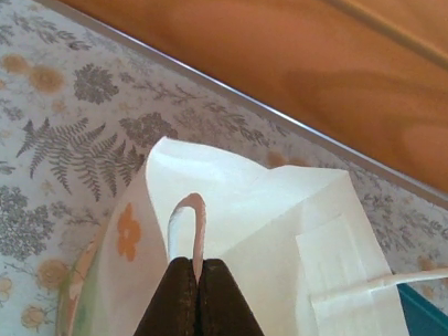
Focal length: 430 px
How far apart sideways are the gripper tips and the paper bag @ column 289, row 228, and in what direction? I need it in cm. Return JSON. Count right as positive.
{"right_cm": 5.6}

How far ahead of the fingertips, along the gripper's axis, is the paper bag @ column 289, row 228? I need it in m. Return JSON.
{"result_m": 0.128}

